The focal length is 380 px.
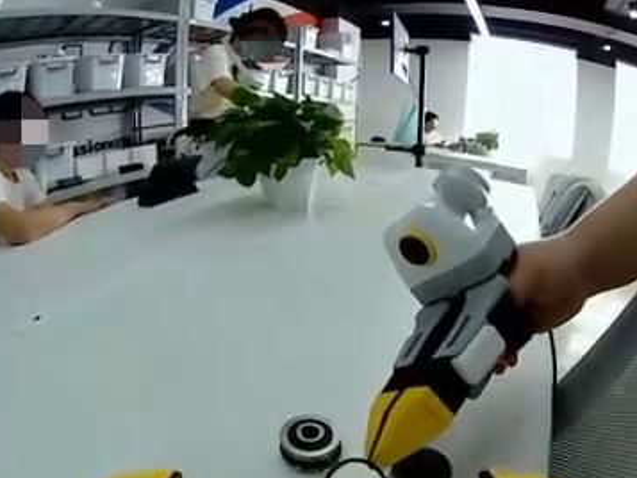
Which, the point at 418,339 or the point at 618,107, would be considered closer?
the point at 418,339

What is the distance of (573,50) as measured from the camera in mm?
3918

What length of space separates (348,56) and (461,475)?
187.00 inches

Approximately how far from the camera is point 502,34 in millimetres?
4351

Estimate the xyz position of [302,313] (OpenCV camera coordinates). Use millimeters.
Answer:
(-19, 86, 438)

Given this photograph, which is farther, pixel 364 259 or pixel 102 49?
pixel 102 49

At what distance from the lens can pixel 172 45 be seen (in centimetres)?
267.7

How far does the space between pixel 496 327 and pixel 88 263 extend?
67.5 cm

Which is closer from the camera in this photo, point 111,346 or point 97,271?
point 111,346

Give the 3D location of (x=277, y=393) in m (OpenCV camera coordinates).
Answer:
(-0.037, 0.130, 0.303)

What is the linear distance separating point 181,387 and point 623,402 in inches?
15.02

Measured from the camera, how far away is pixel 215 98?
1.414 m

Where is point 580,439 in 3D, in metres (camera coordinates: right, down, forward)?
(0.220, 0.159, 0.226)

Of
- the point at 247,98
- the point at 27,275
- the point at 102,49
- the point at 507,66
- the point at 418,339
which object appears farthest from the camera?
the point at 507,66

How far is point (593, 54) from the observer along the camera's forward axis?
378.5 centimetres

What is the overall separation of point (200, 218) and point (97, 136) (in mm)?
2239

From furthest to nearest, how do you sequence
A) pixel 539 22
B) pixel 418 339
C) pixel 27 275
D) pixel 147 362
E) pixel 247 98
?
pixel 539 22, pixel 247 98, pixel 27 275, pixel 147 362, pixel 418 339

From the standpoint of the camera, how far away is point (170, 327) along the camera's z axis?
0.403 metres

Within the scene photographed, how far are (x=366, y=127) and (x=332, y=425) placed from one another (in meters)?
5.563

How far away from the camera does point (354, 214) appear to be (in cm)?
88.9

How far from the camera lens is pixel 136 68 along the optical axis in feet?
6.580

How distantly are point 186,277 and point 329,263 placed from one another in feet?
0.723

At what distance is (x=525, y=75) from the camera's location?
14.349ft
